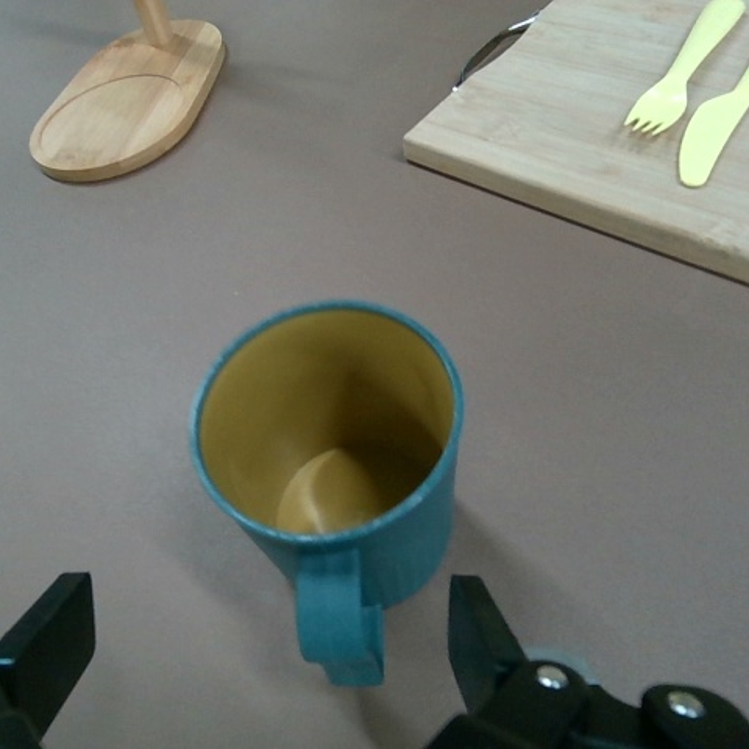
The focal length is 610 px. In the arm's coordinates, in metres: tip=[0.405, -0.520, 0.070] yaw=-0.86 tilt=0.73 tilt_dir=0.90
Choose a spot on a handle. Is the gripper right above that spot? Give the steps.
Handle: pixel (340, 631)
Where the gripper would land: (321, 668)
Offset right in the image ≈ 0.019 m
Offset up in the image ≈ -0.007 m (as if seen from straight overhead; perspective puts the point's pixel above the landing spot)
Image right, in the arm's axes = (cos(yaw), sin(yaw)) = (cos(-0.86), sin(-0.86)) = (0.652, -0.758)
Image up, in the arm's axes = (-sin(yaw), cos(yaw)) = (0.758, 0.652)
Move = offset right × image right + offset up × image up = 0.019 × (0.652, -0.758) + (-0.007) × (0.758, 0.652) = (0.007, -0.019) m
Goal = tip + move = (0.405, -0.520) + (0.007, -0.019) = (0.412, -0.539) m
Distance to move = √(0.007² + (-0.019)²) = 0.02025 m
Lined up (within 0.02 m)? 0.02025 ≥ 0.02, so no
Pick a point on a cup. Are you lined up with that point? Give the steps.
Cup: pixel (326, 417)
Where the gripper would land: (321, 668)
Offset right in the image ≈ 0.010 m
Offset up in the image ≈ 0.090 m
Image right, in the arm's axes = (cos(yaw), sin(yaw)) = (cos(-0.86), sin(-0.86)) = (0.652, -0.758)
Image up, in the arm's axes = (-sin(yaw), cos(yaw)) = (0.758, 0.652)
Move = offset right × image right + offset up × image up = 0.010 × (0.652, -0.758) + 0.090 × (0.758, 0.652) = (0.075, 0.051) m
Goal = tip + move = (0.405, -0.520) + (0.075, 0.051) = (0.480, -0.469) m
Distance to move = √(0.075² + 0.051²) = 0.091 m
Lined up (within 0.02 m)? 0.091 ≥ 0.02, so no
